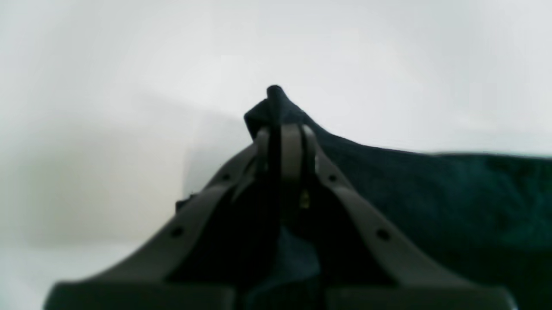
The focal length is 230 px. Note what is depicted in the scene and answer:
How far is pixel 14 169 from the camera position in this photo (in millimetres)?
155

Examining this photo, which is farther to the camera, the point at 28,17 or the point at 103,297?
the point at 28,17

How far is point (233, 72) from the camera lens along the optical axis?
0.173 metres

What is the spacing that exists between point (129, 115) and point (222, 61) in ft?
0.251

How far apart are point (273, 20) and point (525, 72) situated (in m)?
0.206

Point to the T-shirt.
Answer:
(431, 193)

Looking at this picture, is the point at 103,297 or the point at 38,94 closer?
the point at 103,297

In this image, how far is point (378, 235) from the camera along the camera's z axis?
6.4 centimetres

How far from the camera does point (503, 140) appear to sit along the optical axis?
0.569ft

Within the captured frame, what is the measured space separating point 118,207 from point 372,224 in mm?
160

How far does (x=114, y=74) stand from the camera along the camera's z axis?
16.9 cm

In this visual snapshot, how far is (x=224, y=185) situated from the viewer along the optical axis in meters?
0.082

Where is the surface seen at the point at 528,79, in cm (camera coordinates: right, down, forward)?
(19.9, -6.3, 18.3)

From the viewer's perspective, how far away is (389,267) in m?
0.053

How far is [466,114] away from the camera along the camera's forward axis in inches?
6.90

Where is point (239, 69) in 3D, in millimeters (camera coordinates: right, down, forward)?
(-31, -65, 173)

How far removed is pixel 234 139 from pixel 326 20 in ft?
0.388
